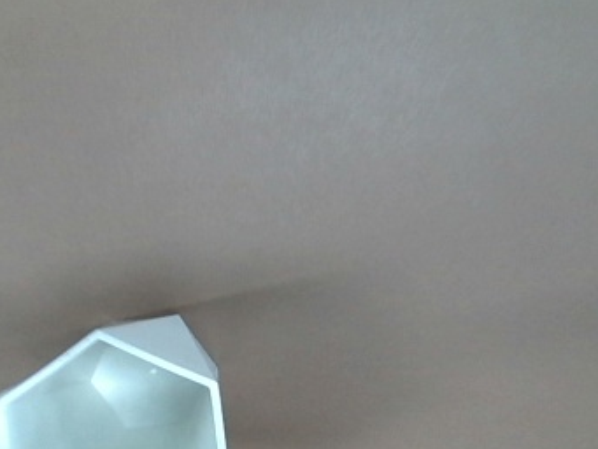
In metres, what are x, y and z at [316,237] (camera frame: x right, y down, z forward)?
(0.008, 0.007, 0.324)

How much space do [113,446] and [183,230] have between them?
0.11m

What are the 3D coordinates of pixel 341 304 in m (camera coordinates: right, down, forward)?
(0.020, 0.039, 0.327)

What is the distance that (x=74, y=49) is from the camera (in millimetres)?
310

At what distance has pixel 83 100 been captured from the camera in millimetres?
312

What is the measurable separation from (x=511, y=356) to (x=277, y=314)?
115mm

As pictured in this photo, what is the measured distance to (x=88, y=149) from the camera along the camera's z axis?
31.4 centimetres

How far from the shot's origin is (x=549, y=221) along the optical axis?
331 mm

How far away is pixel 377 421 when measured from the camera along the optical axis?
0.33 metres

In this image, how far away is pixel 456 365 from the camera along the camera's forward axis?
333 millimetres

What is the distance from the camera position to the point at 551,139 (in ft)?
1.08

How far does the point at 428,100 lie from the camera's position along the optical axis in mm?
323

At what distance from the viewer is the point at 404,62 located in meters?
0.32

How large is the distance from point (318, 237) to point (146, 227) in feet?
0.27

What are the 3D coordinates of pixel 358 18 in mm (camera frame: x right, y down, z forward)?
(26, -93, 318)

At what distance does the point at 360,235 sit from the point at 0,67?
185 mm

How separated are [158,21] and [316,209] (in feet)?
0.37

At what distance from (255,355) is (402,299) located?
0.08 metres
